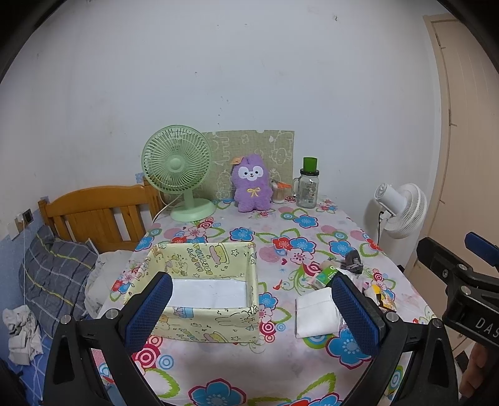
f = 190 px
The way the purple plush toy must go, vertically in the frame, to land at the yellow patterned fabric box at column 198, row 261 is down.
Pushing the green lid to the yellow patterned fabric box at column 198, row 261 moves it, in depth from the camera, closer
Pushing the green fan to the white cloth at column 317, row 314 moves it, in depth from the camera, closer
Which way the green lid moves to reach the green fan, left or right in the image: left.
